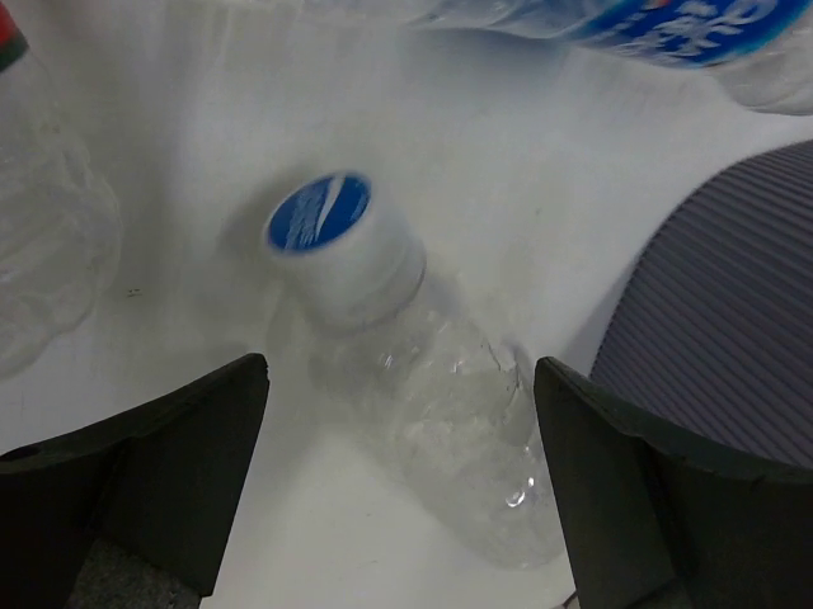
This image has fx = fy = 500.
Input: What is the separation between the fingertips and the bottle at (x=60, y=229)?
Output: 9.2 centimeters
